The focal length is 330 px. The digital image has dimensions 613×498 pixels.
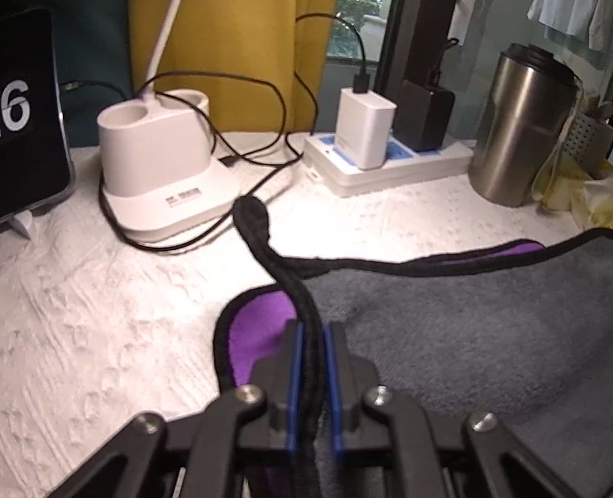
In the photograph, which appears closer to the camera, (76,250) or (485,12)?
(76,250)

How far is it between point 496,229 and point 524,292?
0.484 feet

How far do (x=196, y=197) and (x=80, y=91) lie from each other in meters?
0.161

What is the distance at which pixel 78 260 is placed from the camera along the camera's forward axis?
0.609 feet

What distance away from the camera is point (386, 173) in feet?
0.930

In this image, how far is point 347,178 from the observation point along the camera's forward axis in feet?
0.875

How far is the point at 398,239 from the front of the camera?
244 mm

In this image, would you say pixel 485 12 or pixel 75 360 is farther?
pixel 485 12

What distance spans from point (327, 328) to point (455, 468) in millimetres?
65

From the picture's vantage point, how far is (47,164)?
20.0 cm

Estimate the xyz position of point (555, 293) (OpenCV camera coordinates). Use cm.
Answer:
(14.3, 2.6, 14.9)

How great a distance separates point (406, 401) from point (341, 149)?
0.239 meters

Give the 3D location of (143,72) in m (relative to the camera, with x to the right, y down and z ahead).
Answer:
(-0.143, -0.154, 0.234)

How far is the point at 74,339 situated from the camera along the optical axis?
14.6cm

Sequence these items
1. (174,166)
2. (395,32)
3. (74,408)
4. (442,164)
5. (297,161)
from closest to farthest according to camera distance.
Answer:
(74,408), (174,166), (297,161), (442,164), (395,32)

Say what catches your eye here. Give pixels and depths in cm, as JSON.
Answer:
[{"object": "white textured tablecloth", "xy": [43, 332], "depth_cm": 14.3}, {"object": "power strip", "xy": [383, 159], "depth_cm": 28.3}, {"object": "towel", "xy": [502, 332], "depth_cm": 13.0}]

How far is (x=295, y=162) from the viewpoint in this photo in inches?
11.35

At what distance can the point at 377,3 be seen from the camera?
6.269ft
